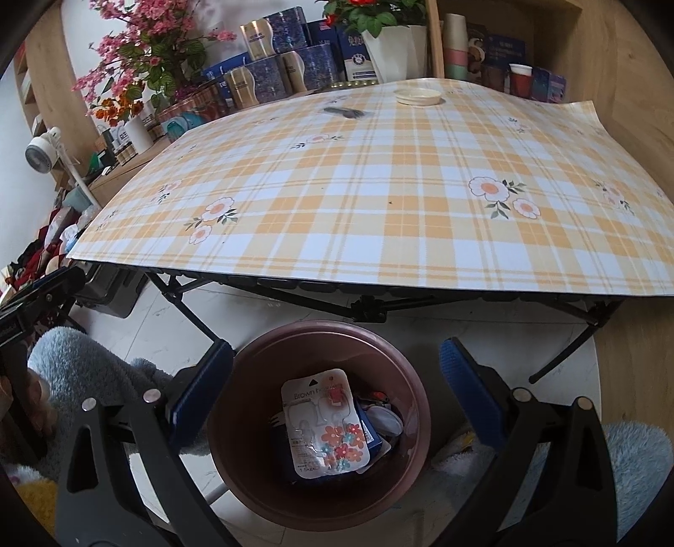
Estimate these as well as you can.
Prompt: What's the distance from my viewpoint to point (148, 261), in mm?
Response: 220 millimeters

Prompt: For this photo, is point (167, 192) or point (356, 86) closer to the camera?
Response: point (167, 192)

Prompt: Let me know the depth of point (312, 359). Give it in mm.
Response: 380 millimeters

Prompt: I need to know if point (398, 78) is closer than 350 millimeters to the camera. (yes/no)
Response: no

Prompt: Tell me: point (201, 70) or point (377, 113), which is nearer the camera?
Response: point (377, 113)

